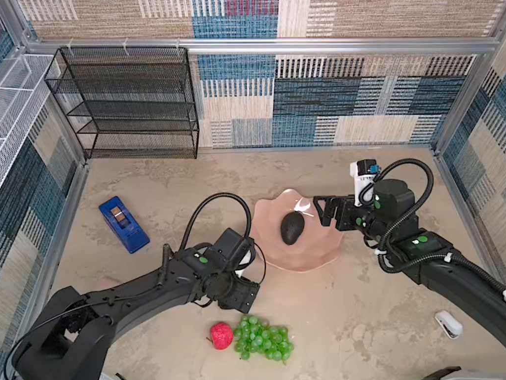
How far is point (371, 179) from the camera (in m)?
0.737
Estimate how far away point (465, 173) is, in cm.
114.2
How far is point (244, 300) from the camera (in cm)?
78.8
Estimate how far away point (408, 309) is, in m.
0.897
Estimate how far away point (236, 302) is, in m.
0.772
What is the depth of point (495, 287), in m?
0.509
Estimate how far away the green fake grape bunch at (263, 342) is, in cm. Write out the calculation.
Actual span ≈ 13.1 cm
Opposite edges: (234, 335), (292, 349)
Apparent span = √((292 - 234)² + (349 - 335)²) = 60 px
Focal length ≈ 370 px
Depth = focal length · actual span / apparent span = 370 · 13.1 / 60 = 80.8 cm
